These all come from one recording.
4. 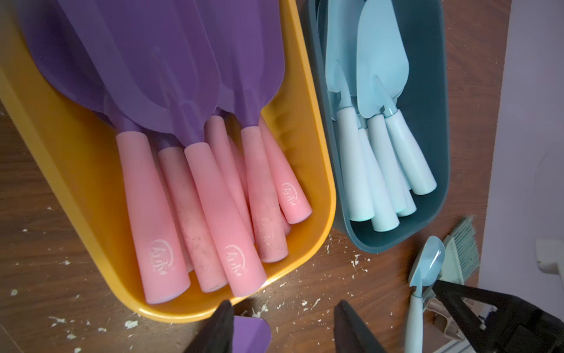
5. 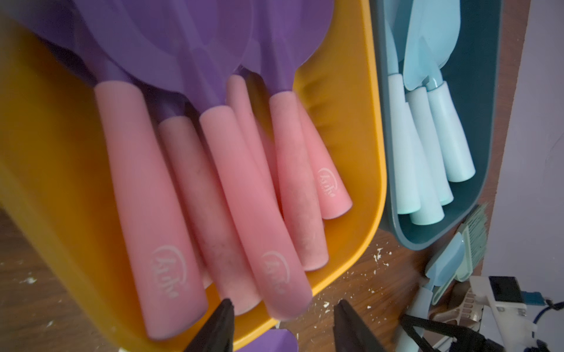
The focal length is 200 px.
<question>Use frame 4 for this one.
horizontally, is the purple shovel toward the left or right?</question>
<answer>left</answer>
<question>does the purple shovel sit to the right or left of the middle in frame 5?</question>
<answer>left</answer>
